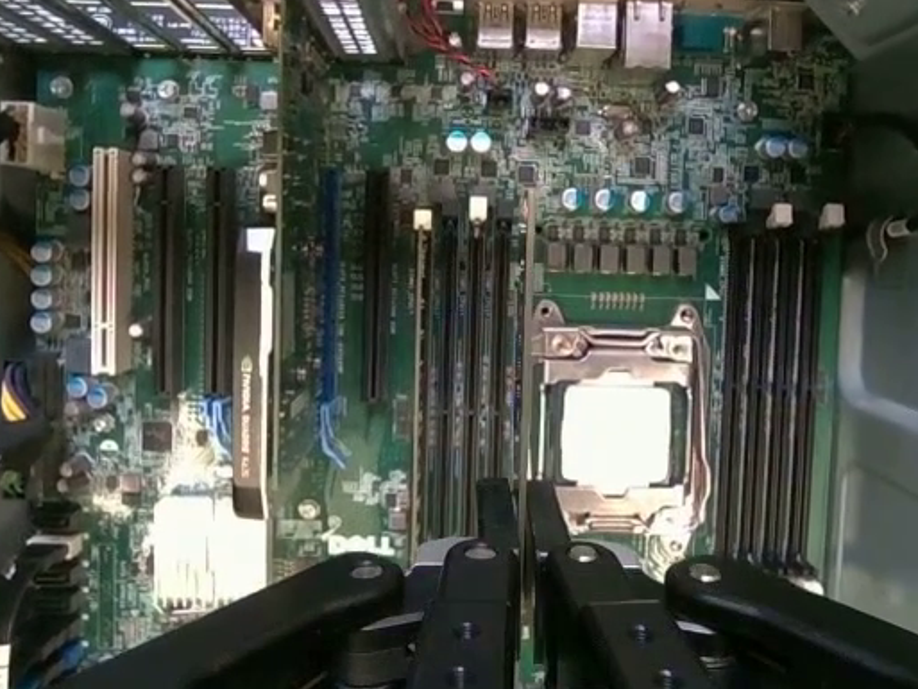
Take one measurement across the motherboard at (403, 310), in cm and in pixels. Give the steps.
Physical size ≈ 31.1 cm
Edge pixels: (58, 357), (836, 252)
Apparent size = √((836 − 58)² + (357 − 252)²) = 785 px
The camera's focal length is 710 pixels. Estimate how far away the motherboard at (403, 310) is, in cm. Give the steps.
Distance = focal length × physical size / apparent size = 710 × 31.1 / 785 = 28.1 cm
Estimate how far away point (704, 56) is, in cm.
27.8
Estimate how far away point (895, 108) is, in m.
0.250
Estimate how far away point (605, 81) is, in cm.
27.7
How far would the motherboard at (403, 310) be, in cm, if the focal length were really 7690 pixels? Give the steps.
Distance = focal length × physical size / apparent size = 7690 × 31.1 / 785 = 304.7 cm
